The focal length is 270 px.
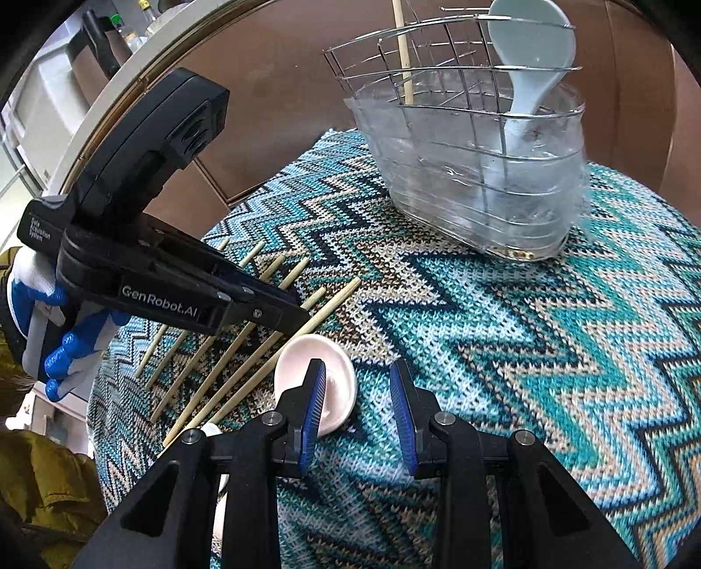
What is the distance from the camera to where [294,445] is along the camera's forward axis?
66mm

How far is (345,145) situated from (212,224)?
0.346m

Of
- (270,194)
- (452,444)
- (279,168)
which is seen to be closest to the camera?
(452,444)

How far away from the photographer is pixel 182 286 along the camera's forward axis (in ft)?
0.293

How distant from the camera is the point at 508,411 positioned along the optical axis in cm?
10.0

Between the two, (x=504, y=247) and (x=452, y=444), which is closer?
(x=452, y=444)

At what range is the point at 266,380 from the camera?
156 millimetres

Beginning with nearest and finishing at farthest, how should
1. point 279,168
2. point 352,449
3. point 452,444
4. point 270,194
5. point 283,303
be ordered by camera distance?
point 452,444
point 352,449
point 283,303
point 270,194
point 279,168

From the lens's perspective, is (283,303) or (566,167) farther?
(283,303)

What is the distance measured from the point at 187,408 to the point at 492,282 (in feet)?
0.739

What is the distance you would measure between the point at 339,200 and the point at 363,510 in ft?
0.783

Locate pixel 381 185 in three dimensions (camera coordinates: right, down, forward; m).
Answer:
(0.022, -0.102, 0.230)

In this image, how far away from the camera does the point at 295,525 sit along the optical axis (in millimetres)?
98

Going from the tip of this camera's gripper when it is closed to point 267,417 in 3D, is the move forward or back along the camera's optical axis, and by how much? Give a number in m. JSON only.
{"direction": "back", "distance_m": 0.055}

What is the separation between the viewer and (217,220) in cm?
49.5

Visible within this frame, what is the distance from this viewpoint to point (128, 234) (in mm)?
96

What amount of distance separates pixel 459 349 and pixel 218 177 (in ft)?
1.627

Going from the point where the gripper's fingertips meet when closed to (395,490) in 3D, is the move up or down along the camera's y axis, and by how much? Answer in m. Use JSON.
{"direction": "down", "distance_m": 0.049}

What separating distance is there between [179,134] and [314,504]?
0.182 m

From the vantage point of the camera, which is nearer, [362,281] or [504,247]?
[504,247]

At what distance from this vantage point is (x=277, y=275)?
210 millimetres

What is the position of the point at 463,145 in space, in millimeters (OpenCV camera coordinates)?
(48, -68, 100)

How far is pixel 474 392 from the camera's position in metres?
0.111

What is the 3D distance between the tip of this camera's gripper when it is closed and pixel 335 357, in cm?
1.4

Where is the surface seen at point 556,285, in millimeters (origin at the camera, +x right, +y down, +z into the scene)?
(112, -7, 122)

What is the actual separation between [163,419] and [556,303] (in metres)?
0.292

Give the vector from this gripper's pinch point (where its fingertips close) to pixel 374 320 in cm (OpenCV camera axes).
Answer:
(0.9, -2.4, 2.4)
